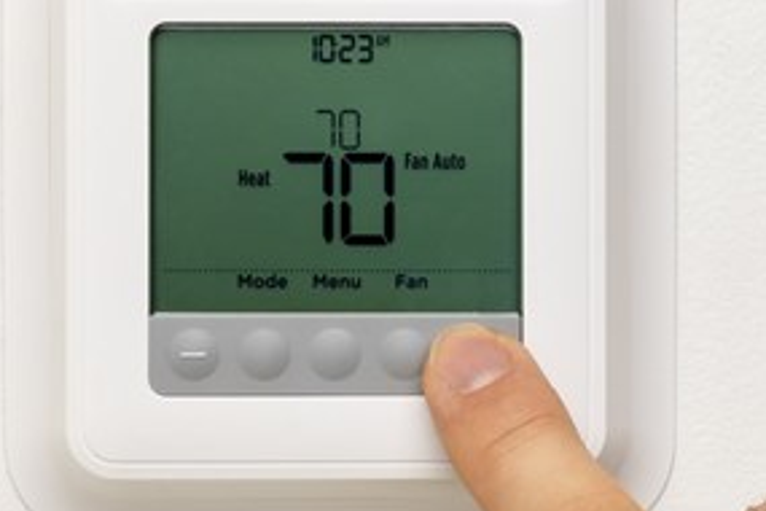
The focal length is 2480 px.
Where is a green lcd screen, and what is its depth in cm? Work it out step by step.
Position in the image: (334, 168)
Edges: (151, 168), (520, 168)
Span in the image = 520 - 151 = 369 px
Real span ≈ 6.9 cm
Depth = focal length × real span / span in the image = 2480 × 6.9 / 369 = 46.4 cm
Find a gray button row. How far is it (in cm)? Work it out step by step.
Position in the image: (299, 350)
Edges: (151, 359), (520, 332)
Span in the image = √((520 - 151)² + (359 - 332)²) = 370 px
Real span ≈ 6.9 cm
Depth = focal length × real span / span in the image = 2480 × 6.9 / 370 = 46.2 cm
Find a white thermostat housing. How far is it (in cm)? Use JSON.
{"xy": [326, 192], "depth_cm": 46.3}
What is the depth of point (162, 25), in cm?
46.1
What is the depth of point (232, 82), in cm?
46.2
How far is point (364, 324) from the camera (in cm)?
46.3
